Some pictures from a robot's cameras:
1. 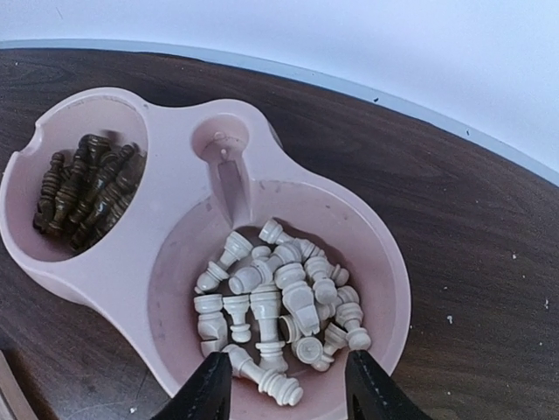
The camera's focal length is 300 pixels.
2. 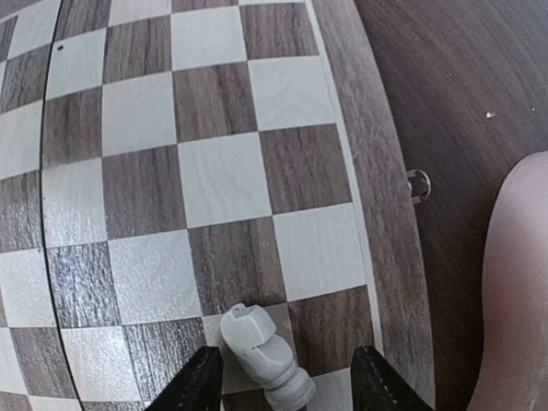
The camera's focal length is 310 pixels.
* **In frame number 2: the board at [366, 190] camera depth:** 11.2 centimeters
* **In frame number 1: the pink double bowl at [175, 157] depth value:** 15.6 centimeters
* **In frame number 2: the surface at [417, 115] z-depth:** 14.6 centimeters
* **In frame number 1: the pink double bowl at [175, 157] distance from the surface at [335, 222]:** 9.5 centimeters
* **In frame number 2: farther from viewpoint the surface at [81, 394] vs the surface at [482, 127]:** the surface at [482, 127]
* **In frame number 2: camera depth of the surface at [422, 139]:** 14.5 centimeters
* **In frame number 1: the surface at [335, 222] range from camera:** 15.9 centimeters
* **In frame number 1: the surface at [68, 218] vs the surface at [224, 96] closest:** the surface at [68, 218]
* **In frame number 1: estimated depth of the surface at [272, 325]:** 15.0 centimeters
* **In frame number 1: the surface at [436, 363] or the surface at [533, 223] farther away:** the surface at [533, 223]
